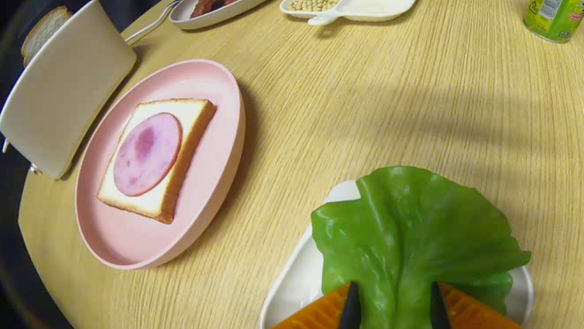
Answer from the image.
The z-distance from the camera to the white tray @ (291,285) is 16.8 centimetres.
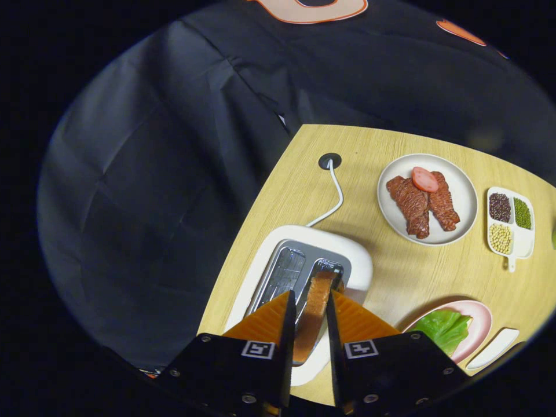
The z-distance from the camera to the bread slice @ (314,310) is 11.7 centimetres.
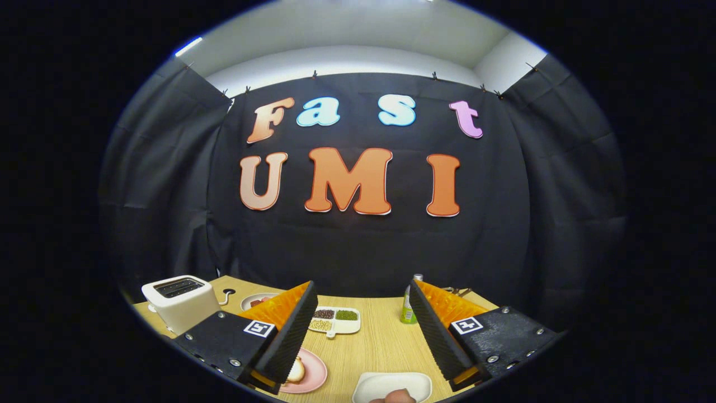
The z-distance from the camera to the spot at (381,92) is 79.3 centimetres.
